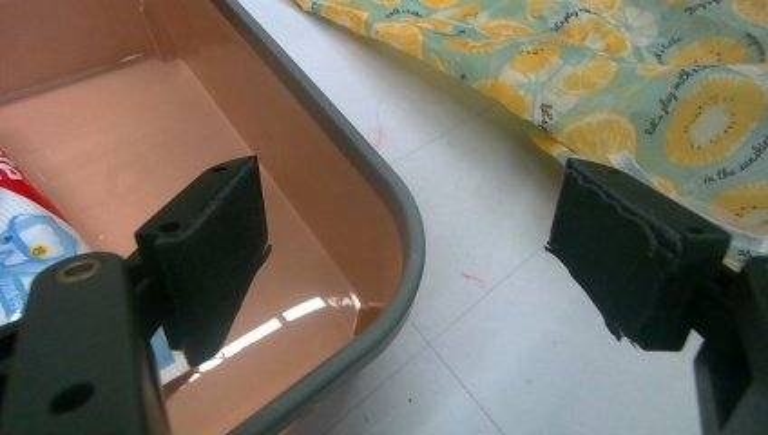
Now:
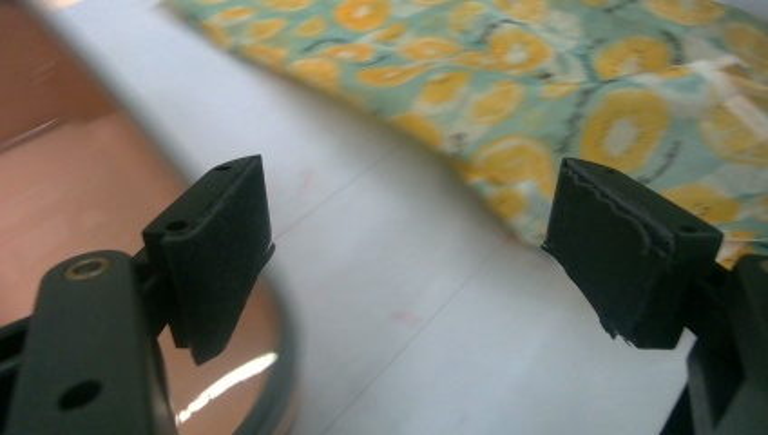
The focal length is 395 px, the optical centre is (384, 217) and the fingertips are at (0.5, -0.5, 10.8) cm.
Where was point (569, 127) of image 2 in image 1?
[664, 107]
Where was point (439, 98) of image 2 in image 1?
[530, 67]
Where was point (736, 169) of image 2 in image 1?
out of view
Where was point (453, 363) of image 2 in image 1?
[520, 326]
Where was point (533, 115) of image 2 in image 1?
[628, 91]
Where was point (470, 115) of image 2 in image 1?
[560, 86]
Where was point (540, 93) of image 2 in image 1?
[637, 70]
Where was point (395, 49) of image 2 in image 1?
[471, 27]
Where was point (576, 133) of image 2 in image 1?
[668, 115]
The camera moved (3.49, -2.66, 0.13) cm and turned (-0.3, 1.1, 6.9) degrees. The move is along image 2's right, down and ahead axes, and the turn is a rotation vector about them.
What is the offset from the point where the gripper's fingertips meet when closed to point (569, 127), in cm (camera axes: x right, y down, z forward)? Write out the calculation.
Same point in image 1: (664, 107)
Lens distortion: small
With the camera's turn undone = (664, 107) rotated by (0.3, -1.1, -6.9) degrees = (638, 74)
Parallax in x = 638 − 569 = 69 px
Pixels from centre = 638 − 384 = 254 px
Depth = (focal length × move right − pixels from centre × move ahead) / parallax = (395 × 3.49 − 254 × 0.13) / 69 = (1378.55 − 33.02) / 69 = 1345.53 / 69 = 19.5 cm
Right of the camera = (x − centre x) × depth / focal length = (569 − 384) × 19.5 / 395 = 9.1 cm
Down from the camera = (y − centre y) × depth / focal length = (127 − 217) × 19.5 / 395 = -4.4 cm
From the fingertips = (right, down, depth) − fingertips = (9.1, -4.4, 19.5) − (0.5, -0.5, 10.8) = (8.6, -3.9, 8.7) cm
Is that point where the fingertips would close? no
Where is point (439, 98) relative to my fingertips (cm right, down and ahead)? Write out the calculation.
Same point in image 1: (530, 67)
Lens distortion: small
With the camera's turn undone = (530, 67) rotated by (0.3, -1.1, -6.9) degrees = (503, 50)
Parallax in x = 503 − 439 = 64 px
Pixels from centre = 503 − 384 = 119 px
Depth = (focal length × move right − pixels from centre × move ahead) / parallax = (395 × 3.49 − 119 × 0.13) / 64 = (1378.55 − 15.47) / 64 = 1363.08 / 64 = 21.3 cm
Right of the camera = (x − centre x) × depth / focal length = (439 − 384) × 21.3 / 395 = 3.0 cm
Down from the camera = (y − centre y) × depth / focal length = (98 − 217) × 21.3 / 395 = -6.4 cm
From the fingertips = (right, down, depth) − fingertips = (3.0, -6.4, 21.3) − (0.5, -0.5, 10.8) = (2.5, -5.9, 10.5) cm
Is that point where the fingertips would close? no
